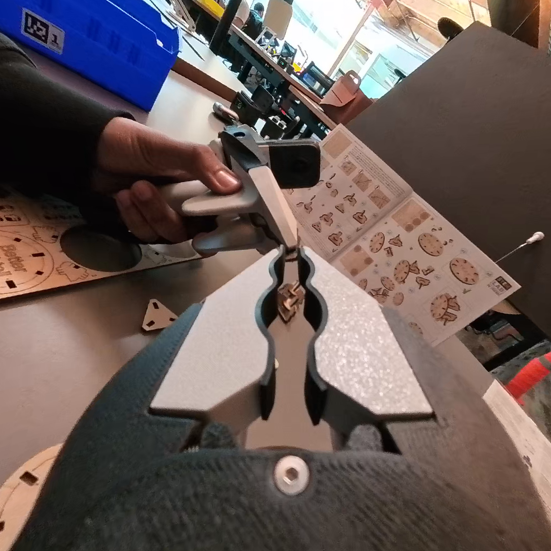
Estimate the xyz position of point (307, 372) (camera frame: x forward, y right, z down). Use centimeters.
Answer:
(7.8, 0.9, 2.6)

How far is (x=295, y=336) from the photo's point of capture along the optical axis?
29.5 centimetres

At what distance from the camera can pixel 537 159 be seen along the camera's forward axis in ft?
1.191

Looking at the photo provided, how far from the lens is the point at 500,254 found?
0.354 meters

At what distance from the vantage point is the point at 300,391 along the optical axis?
0.818 feet

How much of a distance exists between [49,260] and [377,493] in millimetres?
233

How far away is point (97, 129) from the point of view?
203mm

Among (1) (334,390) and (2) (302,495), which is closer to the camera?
(2) (302,495)

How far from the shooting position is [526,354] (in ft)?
5.827

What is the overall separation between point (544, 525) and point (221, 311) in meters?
0.083

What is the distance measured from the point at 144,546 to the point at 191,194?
0.683ft

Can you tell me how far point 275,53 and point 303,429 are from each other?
3357 millimetres

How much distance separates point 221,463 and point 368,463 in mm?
26

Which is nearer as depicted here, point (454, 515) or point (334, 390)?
point (454, 515)

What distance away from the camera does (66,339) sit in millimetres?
179

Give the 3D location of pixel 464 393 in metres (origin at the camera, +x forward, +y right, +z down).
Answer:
(0.065, 0.045, 0.028)

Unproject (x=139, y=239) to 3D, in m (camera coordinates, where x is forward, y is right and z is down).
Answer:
(0.246, -0.111, -0.029)

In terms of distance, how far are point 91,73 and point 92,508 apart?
1.746 feet

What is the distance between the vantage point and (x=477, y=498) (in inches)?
1.90

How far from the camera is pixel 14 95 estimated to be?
19.2 cm
